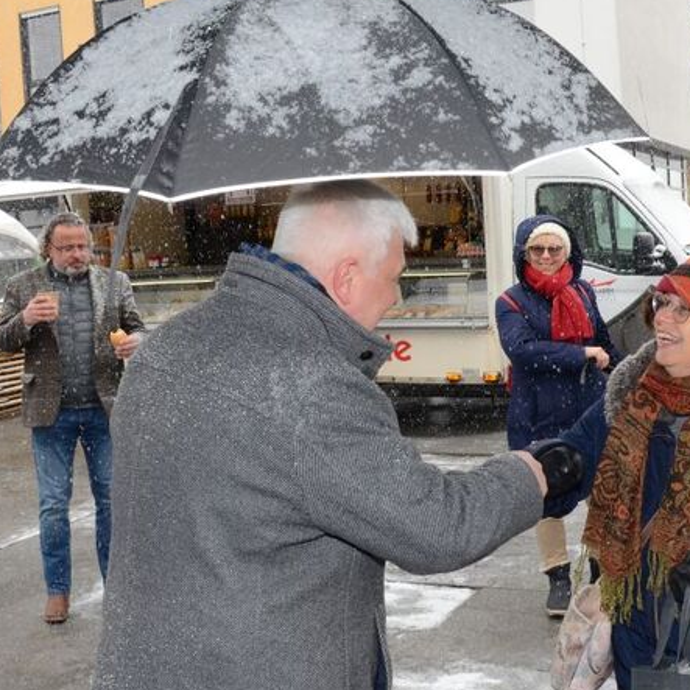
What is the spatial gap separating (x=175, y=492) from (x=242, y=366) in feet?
0.72

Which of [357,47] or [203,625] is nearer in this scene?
[203,625]

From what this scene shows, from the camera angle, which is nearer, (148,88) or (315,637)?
(315,637)

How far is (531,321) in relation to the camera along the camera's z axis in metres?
5.11

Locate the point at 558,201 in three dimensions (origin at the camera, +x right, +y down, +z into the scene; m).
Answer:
(1.99, -1.33, 10.77)

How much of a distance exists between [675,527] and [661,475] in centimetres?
13

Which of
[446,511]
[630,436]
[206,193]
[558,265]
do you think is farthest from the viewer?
[558,265]

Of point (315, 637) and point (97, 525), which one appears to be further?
point (97, 525)

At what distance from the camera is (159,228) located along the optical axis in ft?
44.7

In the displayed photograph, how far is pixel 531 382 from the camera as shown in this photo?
512 cm

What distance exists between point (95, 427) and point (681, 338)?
12.3 feet

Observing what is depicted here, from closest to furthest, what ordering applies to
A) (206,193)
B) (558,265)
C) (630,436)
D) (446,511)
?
(446,511)
(206,193)
(630,436)
(558,265)

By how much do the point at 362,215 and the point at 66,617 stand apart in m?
4.16

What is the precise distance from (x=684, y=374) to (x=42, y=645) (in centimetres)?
370

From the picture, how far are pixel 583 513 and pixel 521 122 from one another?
204 inches

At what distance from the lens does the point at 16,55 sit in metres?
23.3

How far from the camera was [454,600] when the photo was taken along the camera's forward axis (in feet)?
18.1

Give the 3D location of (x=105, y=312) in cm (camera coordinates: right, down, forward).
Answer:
(-114, -15, 557)

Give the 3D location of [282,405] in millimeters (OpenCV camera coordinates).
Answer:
(-91, 89, 1686)

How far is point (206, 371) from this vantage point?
176 centimetres

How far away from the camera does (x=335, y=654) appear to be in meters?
1.79

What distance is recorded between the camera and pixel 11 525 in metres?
7.69

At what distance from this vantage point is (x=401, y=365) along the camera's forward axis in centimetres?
1065
